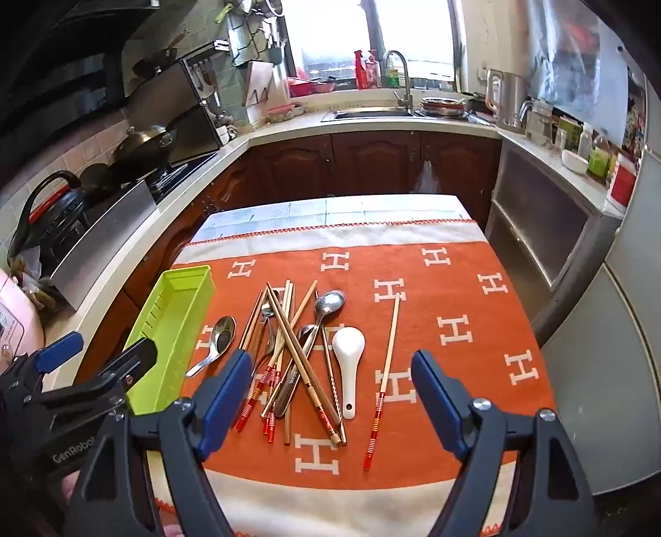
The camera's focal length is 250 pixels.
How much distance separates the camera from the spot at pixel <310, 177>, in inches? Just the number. 40.7
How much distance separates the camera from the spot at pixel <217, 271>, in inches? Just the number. 18.0
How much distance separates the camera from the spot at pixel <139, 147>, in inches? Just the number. 20.6
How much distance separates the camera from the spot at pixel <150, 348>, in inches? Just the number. 4.9
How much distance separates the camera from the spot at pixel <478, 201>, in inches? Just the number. 39.9
